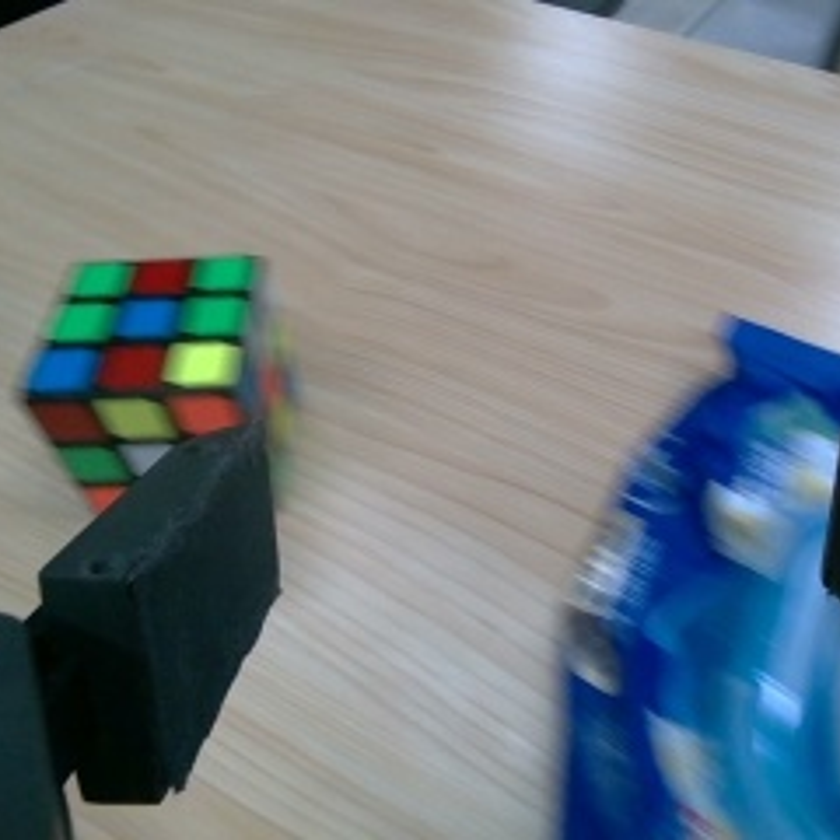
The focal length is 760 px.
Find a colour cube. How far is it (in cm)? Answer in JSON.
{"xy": [159, 372], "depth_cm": 19.5}
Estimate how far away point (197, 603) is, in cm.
7.3
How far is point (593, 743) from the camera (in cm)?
18.2
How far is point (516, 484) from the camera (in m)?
0.245
